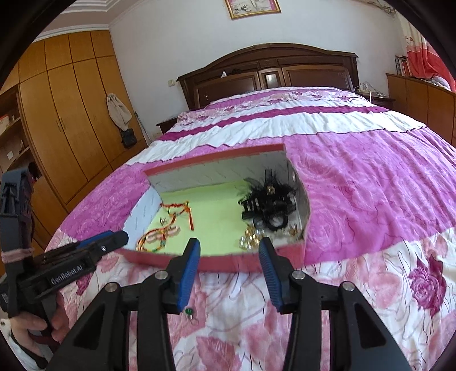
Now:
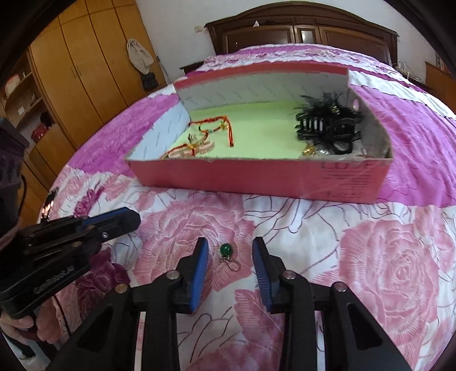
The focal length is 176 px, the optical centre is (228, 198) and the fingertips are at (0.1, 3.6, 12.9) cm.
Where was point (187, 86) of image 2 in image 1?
[155, 173]
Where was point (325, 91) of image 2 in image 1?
[266, 168]
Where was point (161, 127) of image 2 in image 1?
[137, 212]
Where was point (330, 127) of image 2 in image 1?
[265, 210]
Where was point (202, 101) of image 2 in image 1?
[169, 185]
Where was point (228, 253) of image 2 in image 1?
[191, 314]
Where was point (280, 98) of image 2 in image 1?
[230, 179]
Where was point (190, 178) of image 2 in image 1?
[161, 263]
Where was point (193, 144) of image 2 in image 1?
[164, 228]
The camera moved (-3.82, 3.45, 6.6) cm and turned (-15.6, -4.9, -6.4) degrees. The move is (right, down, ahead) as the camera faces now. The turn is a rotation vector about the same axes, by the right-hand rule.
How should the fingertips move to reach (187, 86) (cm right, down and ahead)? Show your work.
In image 1: (155, 173)
Lens distortion: too large to triangulate
Depth ≈ 23.5 cm
Right of the camera ≈ -6.5 cm
Down from the camera ≈ -18.1 cm
Offset = (right, down, depth) - fingertips = (-6.5, -18.1, 23.5) - (0.1, 3.6, 12.9) = (-6.6, -21.7, 10.6) cm
Between the fingers? no
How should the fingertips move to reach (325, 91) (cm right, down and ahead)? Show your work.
In image 1: (266, 168)
Lens distortion: too large to triangulate
Depth ≈ 17.7 cm
Right of the camera ≈ 13.1 cm
Down from the camera ≈ -14.4 cm
Offset = (right, down, depth) - fingertips = (13.1, -14.4, 17.7) - (0.1, 3.6, 12.9) = (13.0, -18.0, 4.8) cm
Between the fingers? no
